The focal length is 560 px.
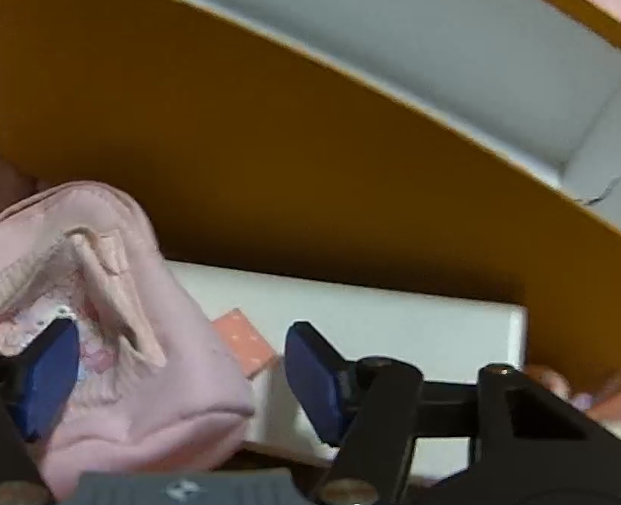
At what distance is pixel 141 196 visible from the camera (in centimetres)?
22.0

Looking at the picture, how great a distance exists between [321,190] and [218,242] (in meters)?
0.059

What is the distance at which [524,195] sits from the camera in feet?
0.508

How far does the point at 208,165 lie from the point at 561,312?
0.134 m

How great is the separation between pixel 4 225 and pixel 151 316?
0.088 metres

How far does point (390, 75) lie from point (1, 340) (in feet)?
0.989

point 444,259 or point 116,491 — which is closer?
point 116,491

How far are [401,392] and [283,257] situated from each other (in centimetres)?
12.8

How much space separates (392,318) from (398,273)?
0.069 feet

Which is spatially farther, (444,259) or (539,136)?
(539,136)

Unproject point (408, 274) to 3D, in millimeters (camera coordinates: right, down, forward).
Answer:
(34, 8, 195)

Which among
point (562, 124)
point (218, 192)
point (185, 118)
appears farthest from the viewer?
point (562, 124)

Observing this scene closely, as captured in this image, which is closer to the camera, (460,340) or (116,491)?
(116,491)

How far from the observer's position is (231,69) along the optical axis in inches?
6.29

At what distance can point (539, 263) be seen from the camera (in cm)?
16.9

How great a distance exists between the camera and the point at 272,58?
0.153 meters

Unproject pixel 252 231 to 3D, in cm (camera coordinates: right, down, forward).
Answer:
(-2.2, -0.8, 21.0)

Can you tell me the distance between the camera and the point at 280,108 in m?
0.164

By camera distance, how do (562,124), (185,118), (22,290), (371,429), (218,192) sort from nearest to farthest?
(371,429), (22,290), (185,118), (218,192), (562,124)

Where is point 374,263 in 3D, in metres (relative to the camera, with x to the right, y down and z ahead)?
(0.023, 0.004, 0.197)

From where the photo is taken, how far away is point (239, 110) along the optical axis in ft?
0.558

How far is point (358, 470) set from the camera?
0.068 meters

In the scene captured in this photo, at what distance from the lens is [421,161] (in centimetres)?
16.0
